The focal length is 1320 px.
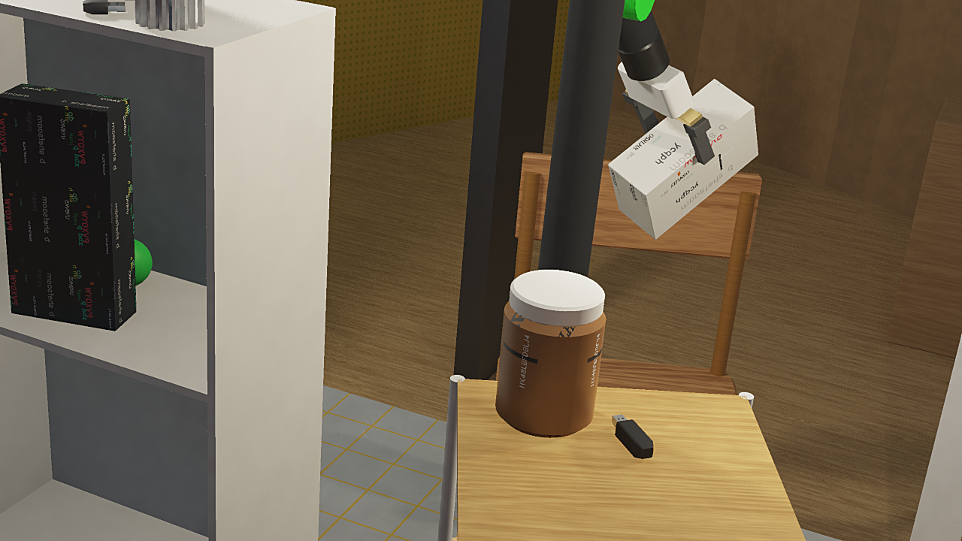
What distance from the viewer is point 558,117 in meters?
1.220

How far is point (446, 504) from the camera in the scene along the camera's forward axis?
1.040 metres

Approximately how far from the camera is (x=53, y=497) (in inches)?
51.60

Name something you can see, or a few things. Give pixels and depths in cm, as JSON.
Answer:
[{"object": "box", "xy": [68, 205], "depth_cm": 103.4}]

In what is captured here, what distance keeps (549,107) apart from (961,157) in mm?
2351

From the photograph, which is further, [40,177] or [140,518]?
[140,518]

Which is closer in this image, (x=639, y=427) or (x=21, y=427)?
(x=639, y=427)

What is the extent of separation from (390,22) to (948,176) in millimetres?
2221

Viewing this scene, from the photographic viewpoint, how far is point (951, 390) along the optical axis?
2.351 metres

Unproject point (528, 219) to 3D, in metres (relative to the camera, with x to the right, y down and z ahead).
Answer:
(0.085, -0.090, 2.340)

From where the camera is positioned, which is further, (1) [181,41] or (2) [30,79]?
(2) [30,79]

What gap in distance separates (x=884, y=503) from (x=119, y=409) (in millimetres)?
2123

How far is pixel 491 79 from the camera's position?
116.05 inches

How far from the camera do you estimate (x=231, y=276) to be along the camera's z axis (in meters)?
0.966

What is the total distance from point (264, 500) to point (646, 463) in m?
0.354

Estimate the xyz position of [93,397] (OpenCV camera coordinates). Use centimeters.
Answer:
(-37.4, 12.3, 127.2)

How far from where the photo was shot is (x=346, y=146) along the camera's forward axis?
16.034 feet

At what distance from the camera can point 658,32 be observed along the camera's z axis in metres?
1.432
